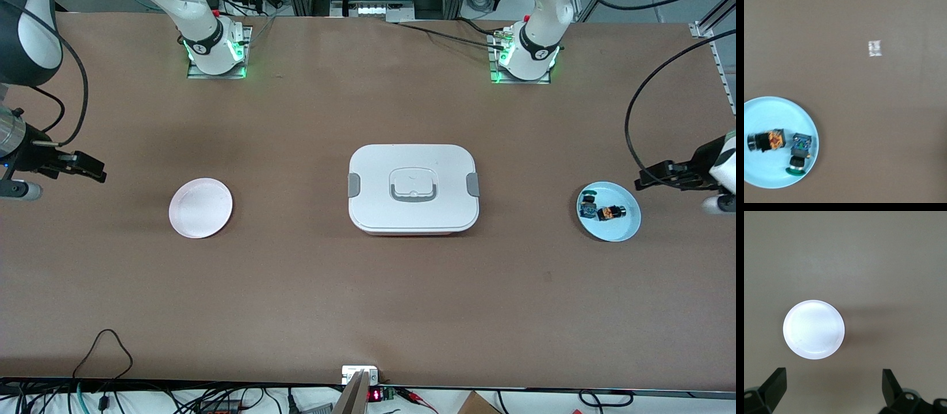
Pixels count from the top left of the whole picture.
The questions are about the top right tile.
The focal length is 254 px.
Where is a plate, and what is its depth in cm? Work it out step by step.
Location: (762, 117)
Opposite edges: (770, 96), (770, 188)
Span in the image = 188 − 96 = 92 px
Physical span ≈ 18.6 cm
Distance from the camera = focal length × physical span ÷ span in the image = 254 × 18.6 ÷ 92 = 51.4 cm
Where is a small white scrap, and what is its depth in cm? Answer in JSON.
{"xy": [874, 48], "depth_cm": 48.8}
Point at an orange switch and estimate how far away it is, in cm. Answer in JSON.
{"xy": [769, 141], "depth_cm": 48.0}
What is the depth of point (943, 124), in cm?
51.9
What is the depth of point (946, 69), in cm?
50.0
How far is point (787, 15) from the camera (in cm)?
47.2
